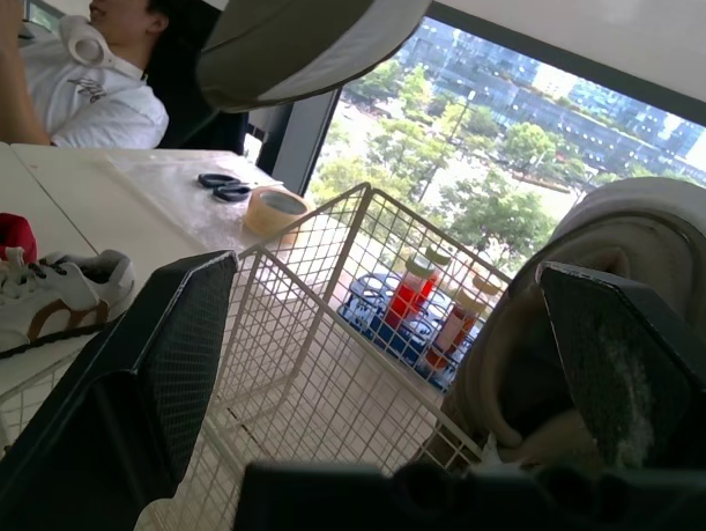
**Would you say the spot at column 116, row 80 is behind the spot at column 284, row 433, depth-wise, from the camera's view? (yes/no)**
Yes

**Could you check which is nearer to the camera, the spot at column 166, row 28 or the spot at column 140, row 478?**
The spot at column 140, row 478

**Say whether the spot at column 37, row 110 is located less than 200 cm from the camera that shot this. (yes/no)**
Yes

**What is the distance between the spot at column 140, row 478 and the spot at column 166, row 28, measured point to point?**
Approximately 106.2 cm

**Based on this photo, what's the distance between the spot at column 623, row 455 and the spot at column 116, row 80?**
Approximately 104.1 cm

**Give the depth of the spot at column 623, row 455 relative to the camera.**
Approximately 7.0 cm

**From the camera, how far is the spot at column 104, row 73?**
Approximately 87.7 cm

